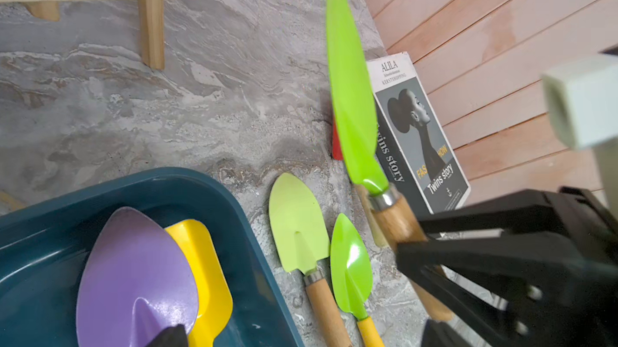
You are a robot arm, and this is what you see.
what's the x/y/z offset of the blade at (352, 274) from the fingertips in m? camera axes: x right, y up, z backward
(0.055, -0.067, -0.253)
